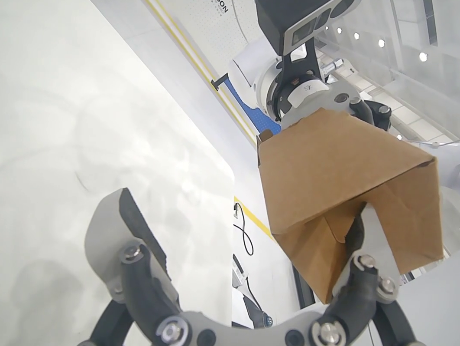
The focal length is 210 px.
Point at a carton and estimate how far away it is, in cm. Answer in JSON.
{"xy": [343, 177], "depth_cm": 10.4}
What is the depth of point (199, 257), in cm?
35.8
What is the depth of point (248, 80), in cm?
25.6
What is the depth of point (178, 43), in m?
2.384
